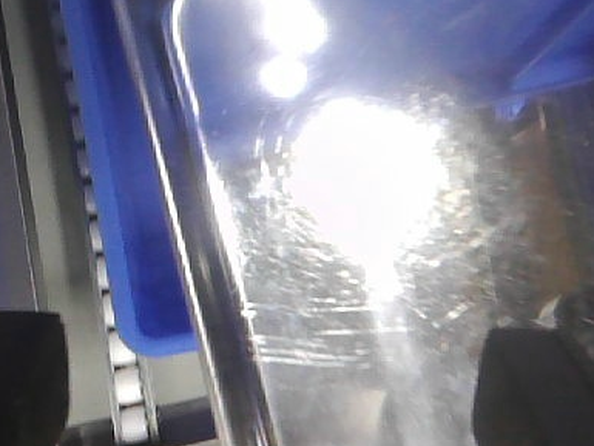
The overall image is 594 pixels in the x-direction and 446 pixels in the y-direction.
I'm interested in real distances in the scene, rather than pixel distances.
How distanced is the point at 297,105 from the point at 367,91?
29 mm

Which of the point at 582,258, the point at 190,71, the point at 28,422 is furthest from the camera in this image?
the point at 582,258

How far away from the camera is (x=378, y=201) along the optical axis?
235mm

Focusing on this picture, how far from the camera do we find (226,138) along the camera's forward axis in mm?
218

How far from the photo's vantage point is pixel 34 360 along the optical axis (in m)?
0.11

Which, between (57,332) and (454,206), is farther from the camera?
(454,206)

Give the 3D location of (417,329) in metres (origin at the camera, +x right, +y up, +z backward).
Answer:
(0.036, -0.032, -0.229)

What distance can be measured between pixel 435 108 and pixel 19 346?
0.18m

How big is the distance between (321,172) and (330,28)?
43 millimetres

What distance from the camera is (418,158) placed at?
0.806 ft

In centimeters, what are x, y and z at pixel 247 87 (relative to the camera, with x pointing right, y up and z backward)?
(-1.4, 4.0, -22.2)

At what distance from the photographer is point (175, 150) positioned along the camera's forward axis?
0.19 m

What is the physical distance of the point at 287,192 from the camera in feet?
0.75

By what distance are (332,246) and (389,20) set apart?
0.07 metres

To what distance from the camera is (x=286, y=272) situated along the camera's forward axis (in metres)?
0.22

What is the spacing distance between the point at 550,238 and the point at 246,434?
0.390ft

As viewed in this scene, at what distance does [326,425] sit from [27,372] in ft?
0.40

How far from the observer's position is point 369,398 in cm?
21.8

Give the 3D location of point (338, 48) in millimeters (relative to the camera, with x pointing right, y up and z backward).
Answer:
(13, 53, -230)

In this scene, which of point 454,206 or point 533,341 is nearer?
point 533,341

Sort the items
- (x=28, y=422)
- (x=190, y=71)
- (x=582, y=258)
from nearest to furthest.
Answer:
(x=28, y=422), (x=190, y=71), (x=582, y=258)

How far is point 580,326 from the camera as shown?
0.807 ft

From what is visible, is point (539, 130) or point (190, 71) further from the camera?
point (539, 130)
